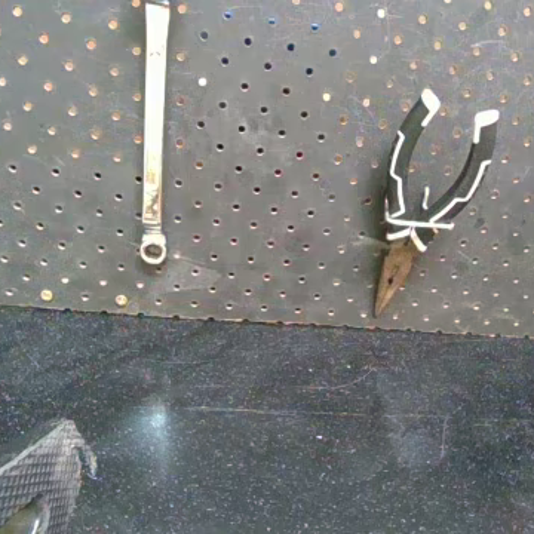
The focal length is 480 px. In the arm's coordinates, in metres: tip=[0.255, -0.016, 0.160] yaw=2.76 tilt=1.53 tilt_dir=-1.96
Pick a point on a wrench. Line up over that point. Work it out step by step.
Wrench: pixel (153, 251)
Going straight down, the gripper lands: below the image
Offset right in the image ≈ -0.104 m
Offset up in the image ≈ 0.228 m
Image right, in the arm's axes = (cos(yaw), sin(yaw)) = (cos(2.76), sin(2.76)) = (-0.928, 0.372)
Image up, in the arm's axes = (-sin(yaw), cos(yaw)) = (-0.372, -0.928)
Move = offset right · image right + offset up · image up = -0.104 · (-0.928, 0.372) + 0.228 · (-0.372, -0.928) = (0.012, -0.250) m
New position = tip + move = (0.255, -0.016) + (0.012, -0.250) = (0.267, -0.266) m
Length of the move = √(0.012² + (-0.250)²) = 0.250 m
Lined up to begin with (within 0.02 m)? 0.250 ≥ 0.02, so no
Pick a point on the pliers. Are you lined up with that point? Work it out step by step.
Pliers: pixel (417, 220)
Going straight down, the gripper lands: below the image
Offset right in the image ≈ 0.068 m
Offset up in the image ≈ 0.225 m
Image right, in the arm's axes = (cos(yaw), sin(yaw)) = (cos(2.76), sin(2.76)) = (-0.928, 0.372)
Image up, in the arm's axes = (-sin(yaw), cos(yaw)) = (-0.372, -0.928)
Move = offset right · image right + offset up · image up = 0.068 · (-0.928, 0.372) + 0.225 · (-0.372, -0.928) = (-0.147, -0.184) m
New position = tip + move = (0.255, -0.016) + (-0.147, -0.184) = (0.108, -0.200) m
Length of the move = √((-0.147)² + (-0.184)²) = 0.236 m
Lined up (within 0.02 m)? 0.236 ≥ 0.02, so no
